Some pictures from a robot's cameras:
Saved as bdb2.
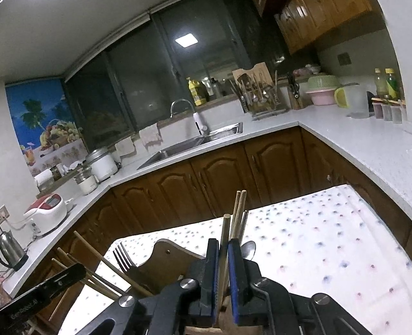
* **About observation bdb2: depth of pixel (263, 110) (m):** 1.43
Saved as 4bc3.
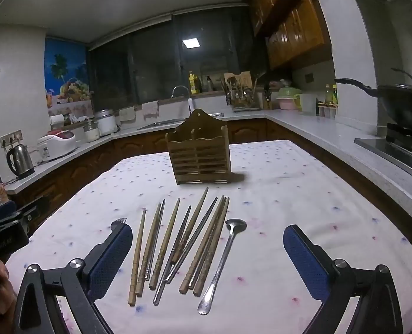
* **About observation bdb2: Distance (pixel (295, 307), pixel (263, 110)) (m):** 1.51
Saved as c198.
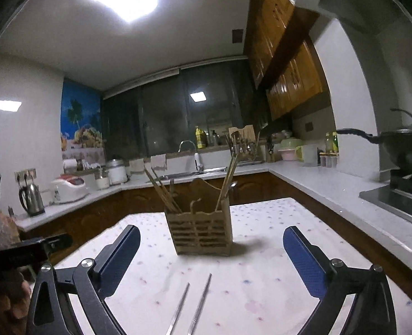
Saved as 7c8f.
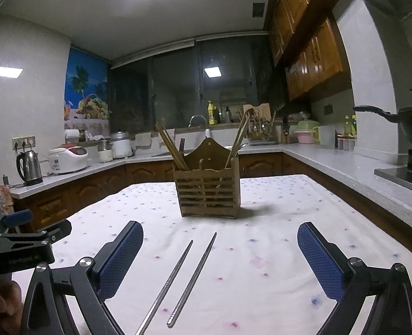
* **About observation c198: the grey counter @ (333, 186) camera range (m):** 0.54
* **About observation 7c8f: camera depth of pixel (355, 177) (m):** 0.40
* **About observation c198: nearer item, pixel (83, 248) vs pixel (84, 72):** pixel (83, 248)
